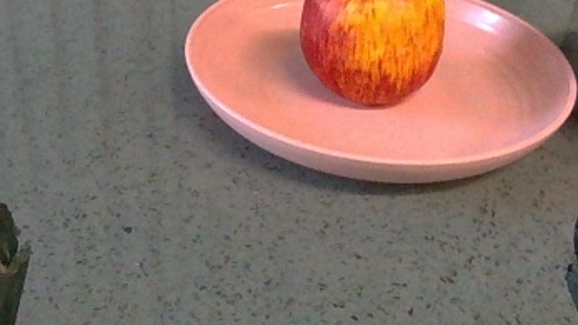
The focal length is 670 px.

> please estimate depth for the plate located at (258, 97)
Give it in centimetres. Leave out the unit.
34.3
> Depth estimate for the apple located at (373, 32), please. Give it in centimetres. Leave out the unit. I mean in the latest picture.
30.2
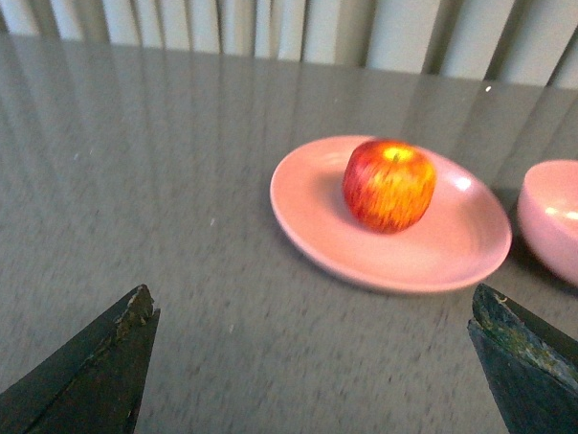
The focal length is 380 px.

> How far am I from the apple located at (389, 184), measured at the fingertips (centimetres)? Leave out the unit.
19.4
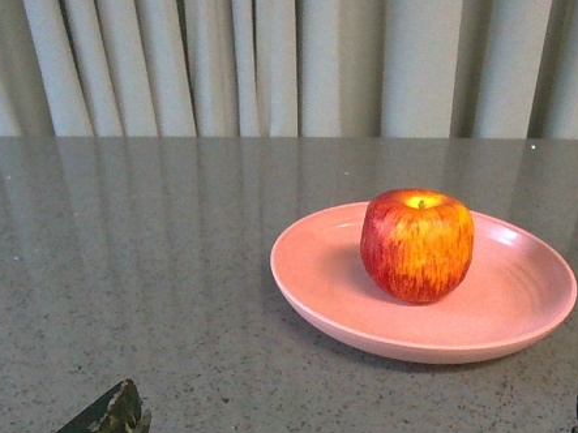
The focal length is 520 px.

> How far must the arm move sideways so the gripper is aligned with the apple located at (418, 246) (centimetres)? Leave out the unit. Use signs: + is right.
5.9
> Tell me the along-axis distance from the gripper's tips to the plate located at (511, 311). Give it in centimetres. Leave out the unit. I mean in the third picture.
19.6
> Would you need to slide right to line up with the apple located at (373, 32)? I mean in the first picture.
yep
